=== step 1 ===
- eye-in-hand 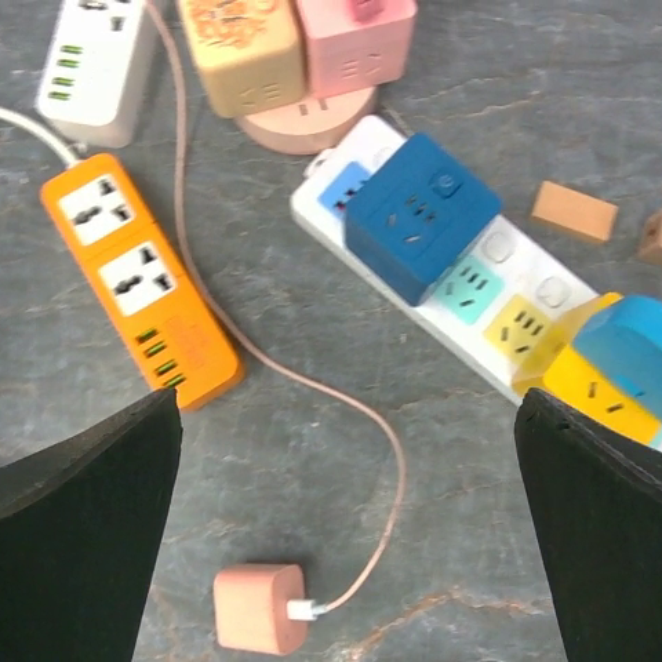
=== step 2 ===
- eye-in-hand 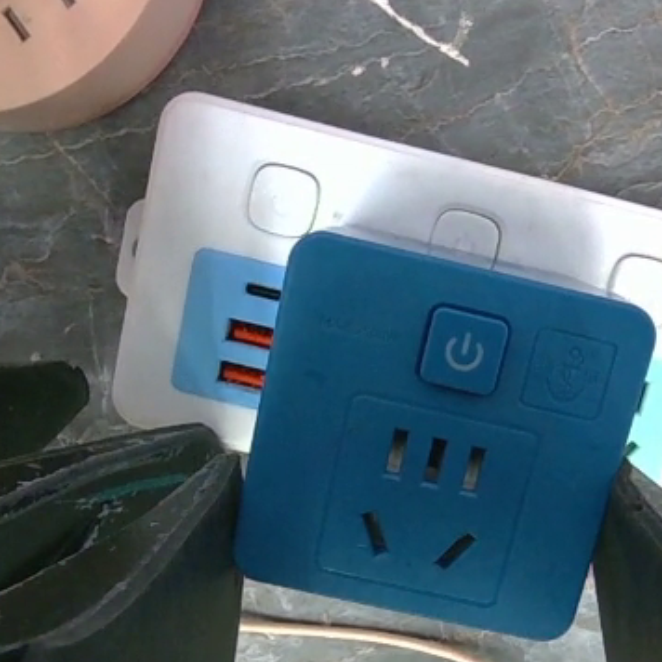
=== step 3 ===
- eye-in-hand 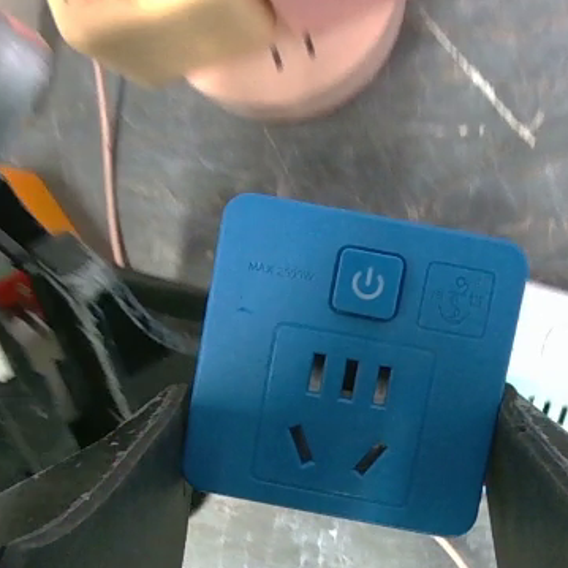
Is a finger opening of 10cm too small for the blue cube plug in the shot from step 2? no
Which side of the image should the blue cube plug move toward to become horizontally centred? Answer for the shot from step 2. left
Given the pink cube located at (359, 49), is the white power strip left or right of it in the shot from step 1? left
